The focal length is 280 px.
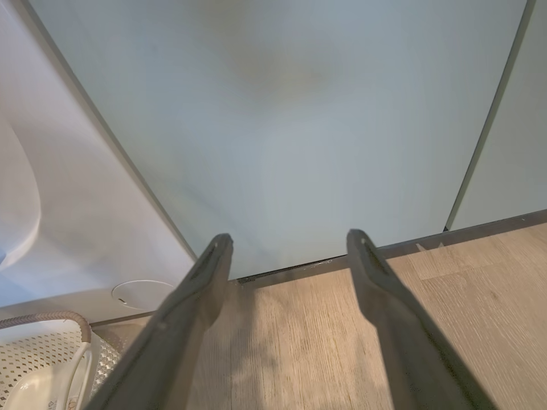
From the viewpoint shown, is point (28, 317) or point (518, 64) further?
point (28, 317)

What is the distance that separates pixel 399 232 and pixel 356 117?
0.823 feet

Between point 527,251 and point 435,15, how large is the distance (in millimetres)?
534

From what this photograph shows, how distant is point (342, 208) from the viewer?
1.294ft

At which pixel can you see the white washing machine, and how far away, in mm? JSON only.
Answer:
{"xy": [69, 216], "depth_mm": 344}

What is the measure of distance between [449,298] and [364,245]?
1.675 feet

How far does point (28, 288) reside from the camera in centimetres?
44.1

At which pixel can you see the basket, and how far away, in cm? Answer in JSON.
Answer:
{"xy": [1, 364], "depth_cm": 48.7}

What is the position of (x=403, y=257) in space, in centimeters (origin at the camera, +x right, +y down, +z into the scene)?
(27.0, 11.0, 55.5)

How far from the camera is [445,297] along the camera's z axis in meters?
0.483

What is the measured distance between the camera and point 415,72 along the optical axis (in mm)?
263

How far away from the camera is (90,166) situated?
0.299 m

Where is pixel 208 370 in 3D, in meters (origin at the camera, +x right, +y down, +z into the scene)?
(-0.110, 0.286, 0.481)

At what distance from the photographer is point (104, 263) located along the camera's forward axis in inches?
16.43

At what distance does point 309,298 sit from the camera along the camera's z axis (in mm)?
534

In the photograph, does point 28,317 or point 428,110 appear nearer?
point 428,110

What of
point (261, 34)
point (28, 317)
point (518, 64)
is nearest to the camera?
point (261, 34)

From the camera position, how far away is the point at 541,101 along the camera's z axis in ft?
0.979

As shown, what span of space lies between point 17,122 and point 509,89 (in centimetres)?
50.1
